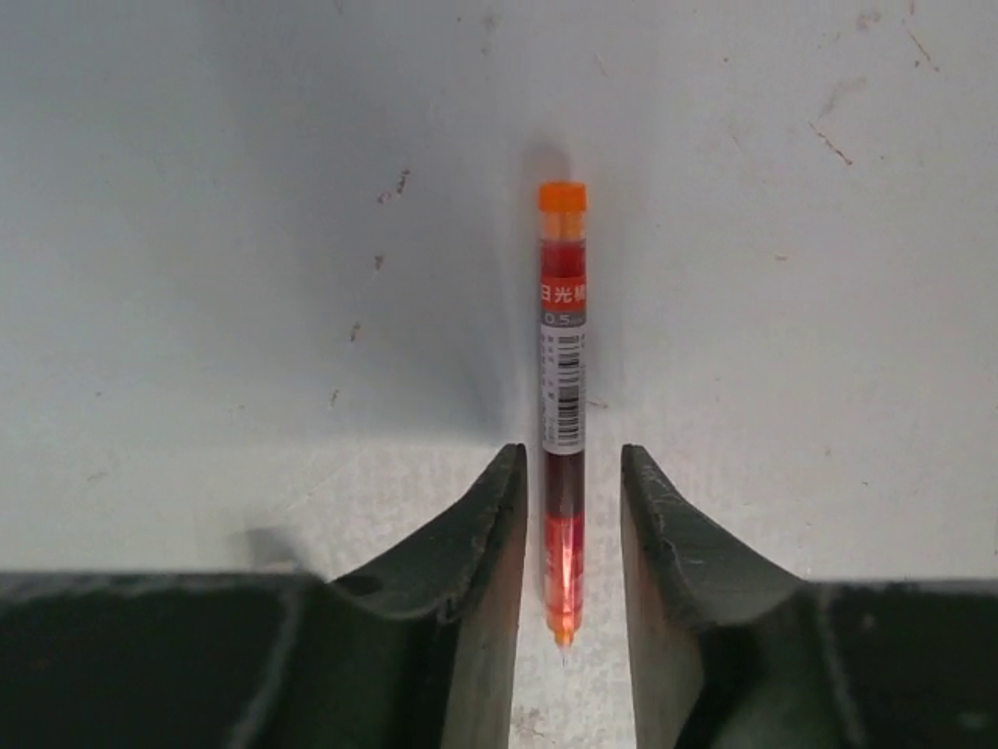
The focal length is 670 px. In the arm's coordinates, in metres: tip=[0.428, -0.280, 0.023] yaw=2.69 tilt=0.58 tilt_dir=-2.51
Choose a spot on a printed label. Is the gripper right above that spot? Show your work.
Printed label: at (562, 367)
Where the gripper would land: (570, 450)
Error right in the image ≈ -0.001 m
Error up in the image ≈ 0.021 m
Image right, in the arm's axes = (cos(yaw), sin(yaw)) = (cos(2.69), sin(2.69)) = (-0.900, 0.436)
Image up, in the arm's axes = (-sin(yaw), cos(yaw)) = (-0.436, -0.900)
Move = error right · image right + error up · image up = -0.001 · (-0.900, 0.436) + 0.021 · (-0.436, -0.900) = (-0.008, -0.019) m
New position = tip + move = (0.428, -0.280) + (-0.008, -0.019) = (0.420, -0.299) m
Length of the move = √((-0.008)² + (-0.019)²) = 0.021 m
Lined up (within 0.02 m)? 0.021 ≥ 0.02, so no
